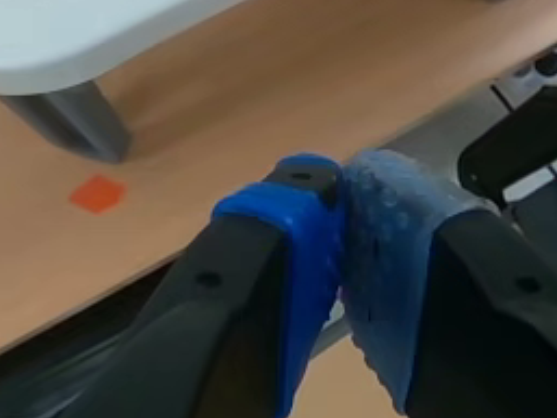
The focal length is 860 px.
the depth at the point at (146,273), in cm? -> Estimated at 45.9 centimeters.
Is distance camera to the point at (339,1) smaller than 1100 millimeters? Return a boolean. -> True
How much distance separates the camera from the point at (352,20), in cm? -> I'd estimate 46.9 centimeters.
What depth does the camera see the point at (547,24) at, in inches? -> 18.5 inches.
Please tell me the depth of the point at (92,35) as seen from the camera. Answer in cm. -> Maybe 24.6 centimeters.
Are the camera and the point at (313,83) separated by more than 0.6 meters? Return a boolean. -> False
